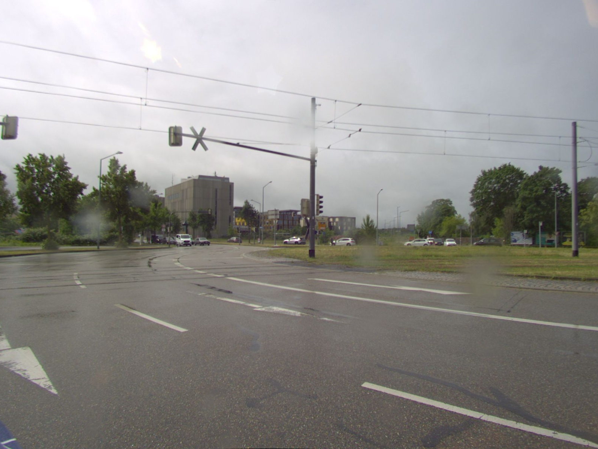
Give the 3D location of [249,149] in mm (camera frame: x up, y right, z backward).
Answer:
(3762, -2561, -19087)

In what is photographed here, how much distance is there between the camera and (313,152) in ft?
67.7

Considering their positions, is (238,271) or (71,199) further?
(71,199)

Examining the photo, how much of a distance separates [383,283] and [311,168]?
34.4ft

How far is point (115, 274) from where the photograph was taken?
13.6 metres

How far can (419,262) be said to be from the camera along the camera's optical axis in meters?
19.2

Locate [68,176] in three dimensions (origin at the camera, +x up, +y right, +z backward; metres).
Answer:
(4.66, -23.06, -35.83)

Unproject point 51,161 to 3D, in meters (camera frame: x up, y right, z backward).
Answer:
(5.89, -23.93, -34.41)

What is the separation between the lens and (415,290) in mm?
9803

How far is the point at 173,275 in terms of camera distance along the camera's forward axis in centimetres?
1339

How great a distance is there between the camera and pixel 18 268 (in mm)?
16916

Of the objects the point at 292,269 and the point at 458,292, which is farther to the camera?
the point at 292,269

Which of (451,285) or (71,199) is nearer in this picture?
(451,285)

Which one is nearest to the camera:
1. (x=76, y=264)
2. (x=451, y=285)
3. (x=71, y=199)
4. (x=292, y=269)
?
(x=451, y=285)

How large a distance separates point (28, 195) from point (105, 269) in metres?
22.2

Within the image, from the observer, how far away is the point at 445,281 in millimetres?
11359

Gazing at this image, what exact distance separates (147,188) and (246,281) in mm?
38812

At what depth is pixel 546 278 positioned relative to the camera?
11639mm

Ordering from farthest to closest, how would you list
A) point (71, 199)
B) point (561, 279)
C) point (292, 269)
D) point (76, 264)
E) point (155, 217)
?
1. point (155, 217)
2. point (71, 199)
3. point (76, 264)
4. point (292, 269)
5. point (561, 279)

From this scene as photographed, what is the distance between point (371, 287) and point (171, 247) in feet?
181

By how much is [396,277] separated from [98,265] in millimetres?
14358

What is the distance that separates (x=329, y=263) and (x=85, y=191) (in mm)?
27408

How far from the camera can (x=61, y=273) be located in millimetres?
14214
